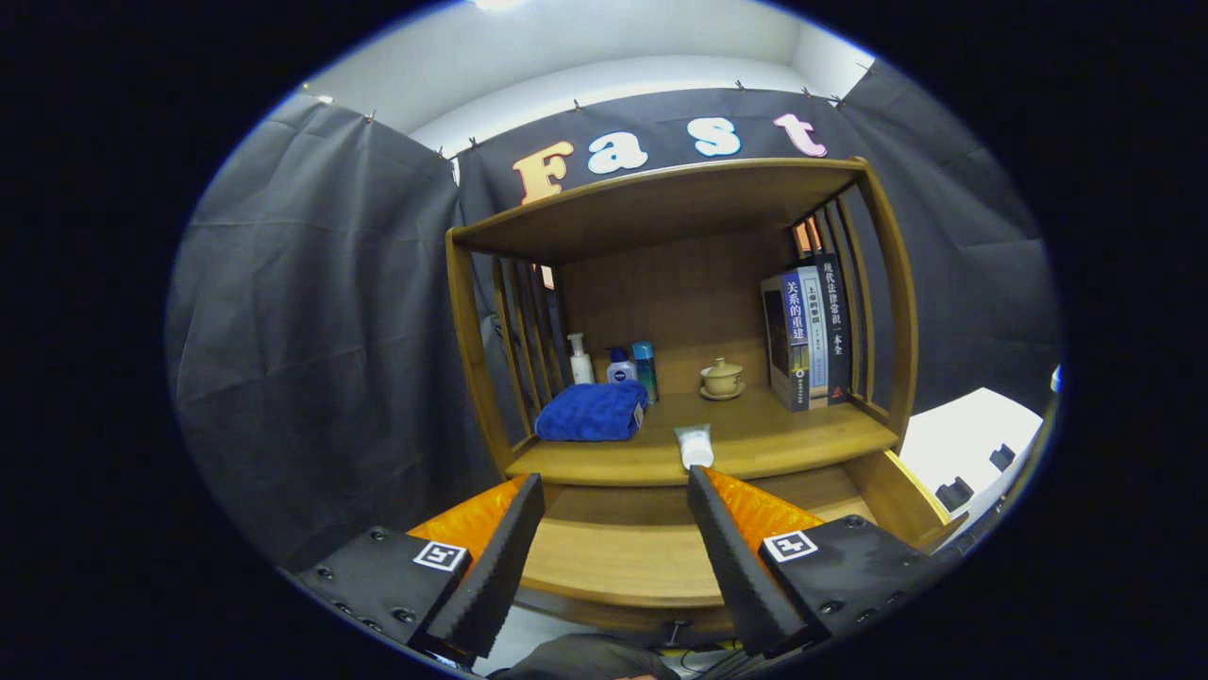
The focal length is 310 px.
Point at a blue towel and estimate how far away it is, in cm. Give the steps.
Position in the image: (589, 412)
Edge pixels: (539, 413), (635, 410)
Apparent size = √((635 - 539)² + (413 - 410)²) = 96 px
Real size ≈ 16.2 cm
Depth = focal length · real size / apparent size = 310 · 16.2 / 96 = 52.3 cm
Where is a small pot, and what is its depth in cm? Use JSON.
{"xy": [723, 376], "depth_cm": 55.9}
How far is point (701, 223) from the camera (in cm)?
51.7
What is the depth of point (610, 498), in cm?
43.6
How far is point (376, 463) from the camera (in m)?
0.66
